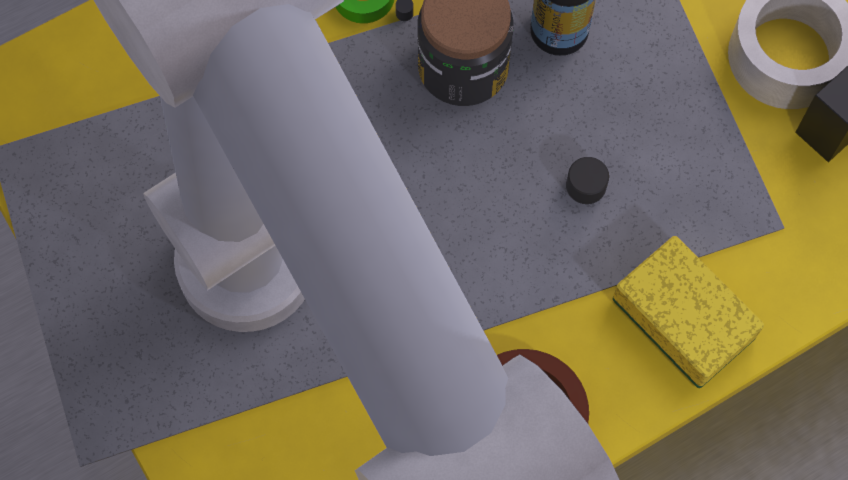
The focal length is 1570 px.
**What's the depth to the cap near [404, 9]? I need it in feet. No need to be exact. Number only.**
5

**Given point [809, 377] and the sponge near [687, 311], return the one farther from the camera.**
point [809, 377]

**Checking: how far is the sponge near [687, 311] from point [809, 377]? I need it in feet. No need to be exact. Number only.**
3

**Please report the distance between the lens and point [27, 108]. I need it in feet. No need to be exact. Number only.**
5

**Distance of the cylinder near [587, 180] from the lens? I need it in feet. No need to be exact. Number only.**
4

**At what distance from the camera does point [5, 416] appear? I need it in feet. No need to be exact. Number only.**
7

